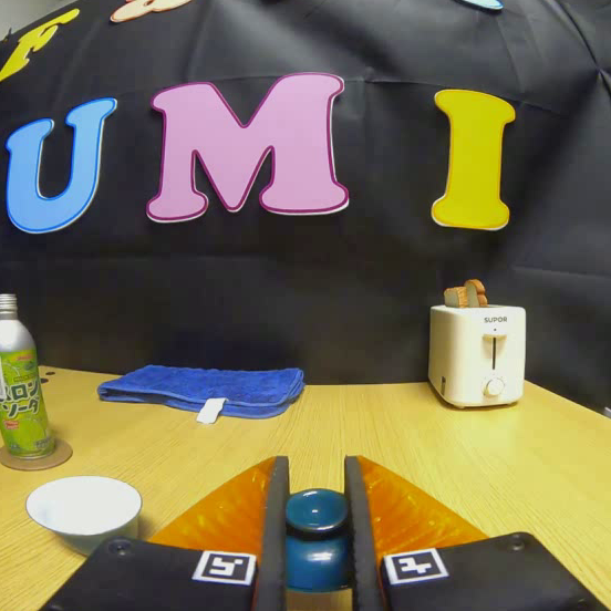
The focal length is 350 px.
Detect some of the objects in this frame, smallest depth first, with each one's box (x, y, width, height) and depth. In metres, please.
- white toaster: [428, 306, 98, 101]; 0.476 m
- blue towel: [97, 365, 206, 53]; 0.553 m
- pink letter M: [147, 73, 202, 149]; 0.553 m
- blue letter U: [6, 97, 111, 137]; 0.574 m
- yellow letter I: [431, 90, 85, 140]; 0.583 m

